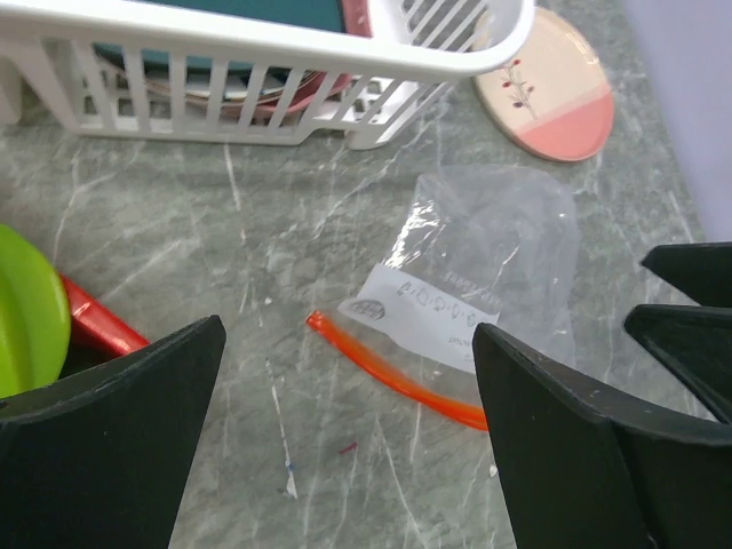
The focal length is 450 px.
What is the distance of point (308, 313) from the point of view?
0.36 meters

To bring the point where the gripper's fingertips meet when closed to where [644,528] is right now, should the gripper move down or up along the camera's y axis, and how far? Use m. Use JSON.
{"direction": "down", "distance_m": 0.018}

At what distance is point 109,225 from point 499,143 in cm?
38.6

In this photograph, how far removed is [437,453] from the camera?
375mm

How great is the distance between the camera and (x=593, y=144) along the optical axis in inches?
20.96

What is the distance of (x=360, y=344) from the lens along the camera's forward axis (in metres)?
0.37

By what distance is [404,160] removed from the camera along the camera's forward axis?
433 millimetres

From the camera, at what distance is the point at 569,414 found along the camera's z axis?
8.0cm

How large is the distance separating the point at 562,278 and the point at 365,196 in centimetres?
23.3

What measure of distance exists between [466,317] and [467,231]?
0.443ft

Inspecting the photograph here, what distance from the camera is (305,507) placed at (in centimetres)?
32.6

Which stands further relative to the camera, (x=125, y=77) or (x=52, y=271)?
(x=125, y=77)

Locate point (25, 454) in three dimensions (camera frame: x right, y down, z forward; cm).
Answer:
(-5.0, 2.6, 6.5)

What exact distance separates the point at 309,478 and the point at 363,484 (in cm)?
4.4

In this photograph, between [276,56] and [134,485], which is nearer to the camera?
[134,485]

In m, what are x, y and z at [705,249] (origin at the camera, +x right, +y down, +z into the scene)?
(0.176, -0.014, 0.229)

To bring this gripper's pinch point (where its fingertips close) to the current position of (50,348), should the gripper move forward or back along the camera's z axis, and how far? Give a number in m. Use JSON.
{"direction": "forward", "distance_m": 0.068}

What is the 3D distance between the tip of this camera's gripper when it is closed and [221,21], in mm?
164

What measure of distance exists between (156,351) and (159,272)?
0.780 feet

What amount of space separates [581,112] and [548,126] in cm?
6.6

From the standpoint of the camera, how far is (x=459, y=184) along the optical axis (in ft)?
1.48

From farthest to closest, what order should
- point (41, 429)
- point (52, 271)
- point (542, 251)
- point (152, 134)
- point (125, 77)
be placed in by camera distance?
point (542, 251) → point (152, 134) → point (125, 77) → point (52, 271) → point (41, 429)

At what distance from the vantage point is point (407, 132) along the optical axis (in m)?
0.44

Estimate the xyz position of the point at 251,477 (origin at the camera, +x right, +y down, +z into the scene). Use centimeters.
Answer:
(-8.1, 14.3, 31.7)

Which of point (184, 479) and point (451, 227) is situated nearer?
point (184, 479)

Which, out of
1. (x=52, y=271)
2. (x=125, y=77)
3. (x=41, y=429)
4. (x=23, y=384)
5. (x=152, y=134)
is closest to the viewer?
(x=41, y=429)

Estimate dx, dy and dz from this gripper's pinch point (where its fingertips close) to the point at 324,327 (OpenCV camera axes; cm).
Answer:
(-2.6, 2.2, 20.9)
